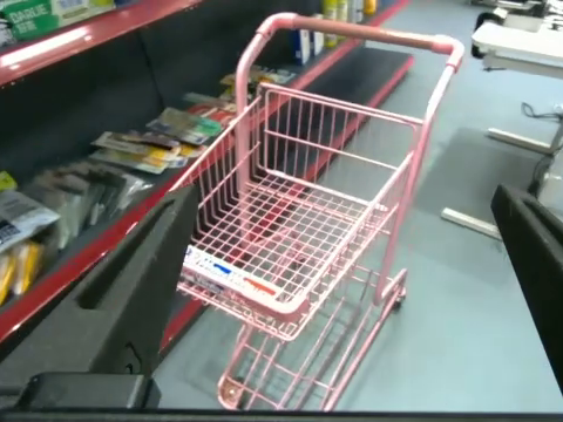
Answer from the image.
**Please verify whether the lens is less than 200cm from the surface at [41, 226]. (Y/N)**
Y

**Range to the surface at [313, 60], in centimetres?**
About 151.7cm

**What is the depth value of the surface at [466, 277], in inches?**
About 52.8in

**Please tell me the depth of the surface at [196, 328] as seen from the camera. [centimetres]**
About 130.9cm

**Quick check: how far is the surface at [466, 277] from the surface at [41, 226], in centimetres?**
About 127.9cm

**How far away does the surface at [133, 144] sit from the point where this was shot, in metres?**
About 1.165m

